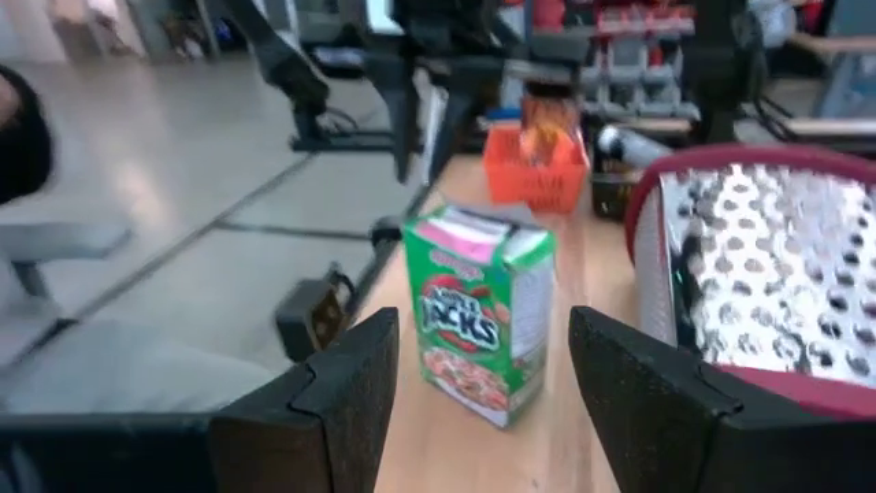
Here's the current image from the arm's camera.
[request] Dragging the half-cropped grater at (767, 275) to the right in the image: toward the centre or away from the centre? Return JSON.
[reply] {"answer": "away from the centre"}
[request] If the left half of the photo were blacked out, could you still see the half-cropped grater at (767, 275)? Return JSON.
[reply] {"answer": "yes"}
